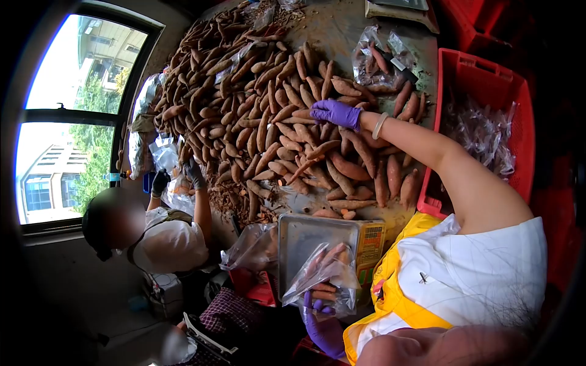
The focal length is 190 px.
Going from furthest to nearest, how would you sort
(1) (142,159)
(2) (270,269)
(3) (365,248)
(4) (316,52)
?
(1) (142,159)
(2) (270,269)
(4) (316,52)
(3) (365,248)

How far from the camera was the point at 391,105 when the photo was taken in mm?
527

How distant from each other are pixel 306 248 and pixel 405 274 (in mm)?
384

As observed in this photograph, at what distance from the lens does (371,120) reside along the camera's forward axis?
15.32 inches

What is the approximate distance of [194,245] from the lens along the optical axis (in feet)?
1.92

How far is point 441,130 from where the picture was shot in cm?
60.9

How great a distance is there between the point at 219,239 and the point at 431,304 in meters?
0.94

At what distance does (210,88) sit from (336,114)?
64.0 centimetres

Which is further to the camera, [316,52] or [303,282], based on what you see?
[316,52]

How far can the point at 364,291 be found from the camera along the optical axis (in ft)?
1.74

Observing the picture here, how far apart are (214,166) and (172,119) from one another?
36.5 centimetres

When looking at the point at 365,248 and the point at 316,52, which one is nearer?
the point at 365,248

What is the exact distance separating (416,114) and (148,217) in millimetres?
1101

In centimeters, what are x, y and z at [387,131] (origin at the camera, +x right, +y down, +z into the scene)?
(18.3, -11.3, 36.9)

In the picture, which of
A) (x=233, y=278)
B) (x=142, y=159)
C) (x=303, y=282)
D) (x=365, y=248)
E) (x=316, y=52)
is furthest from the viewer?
(x=233, y=278)

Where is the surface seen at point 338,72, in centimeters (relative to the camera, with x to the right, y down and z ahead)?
(13.2, -41.2, 60.0)

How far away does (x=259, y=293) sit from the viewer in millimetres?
1587

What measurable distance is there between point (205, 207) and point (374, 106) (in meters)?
0.71

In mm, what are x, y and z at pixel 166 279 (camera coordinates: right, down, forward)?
(-1301, 919, 1243)

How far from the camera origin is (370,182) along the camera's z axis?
558 millimetres

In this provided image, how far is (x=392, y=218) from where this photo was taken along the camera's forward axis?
548 millimetres

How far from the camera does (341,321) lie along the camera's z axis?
14.99 inches

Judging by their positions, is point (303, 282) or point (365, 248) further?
point (365, 248)
